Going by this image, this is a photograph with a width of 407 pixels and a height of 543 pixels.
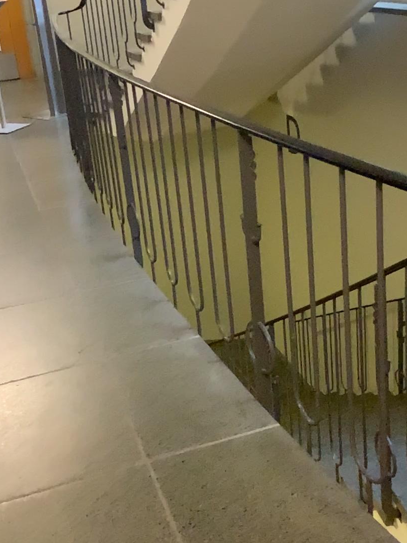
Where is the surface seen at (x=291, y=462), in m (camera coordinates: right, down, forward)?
(0.25, 0.54, 2.28)

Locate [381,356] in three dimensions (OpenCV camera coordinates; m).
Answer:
(0.51, 0.25, 2.31)

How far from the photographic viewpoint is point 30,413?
2.66m

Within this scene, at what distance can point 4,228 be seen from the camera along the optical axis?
4469 mm

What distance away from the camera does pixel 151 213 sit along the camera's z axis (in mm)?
3338

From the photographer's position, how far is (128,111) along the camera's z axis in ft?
11.0

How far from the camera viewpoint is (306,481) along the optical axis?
86.0 inches

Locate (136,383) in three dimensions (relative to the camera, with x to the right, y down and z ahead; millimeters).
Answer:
(-230, 382, 2780)

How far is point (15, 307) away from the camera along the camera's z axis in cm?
346

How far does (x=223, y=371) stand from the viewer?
9.23 ft

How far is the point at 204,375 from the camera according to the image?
2792mm

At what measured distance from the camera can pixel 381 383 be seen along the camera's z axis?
2345 mm
